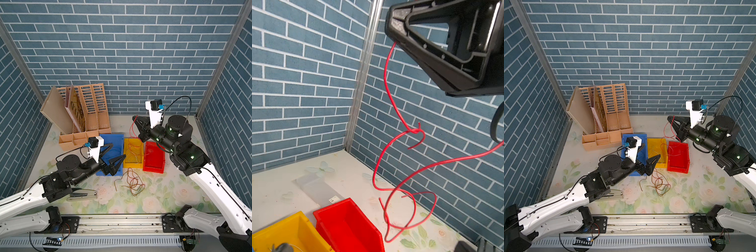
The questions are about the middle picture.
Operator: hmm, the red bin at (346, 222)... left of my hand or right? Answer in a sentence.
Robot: From the hand's current position, the red bin at (346, 222) is to the left.
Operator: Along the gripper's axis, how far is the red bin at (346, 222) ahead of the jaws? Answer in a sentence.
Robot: Projected onto the approach axis, the distance from the fingertips to the red bin at (346, 222) comes to 0.294 m.
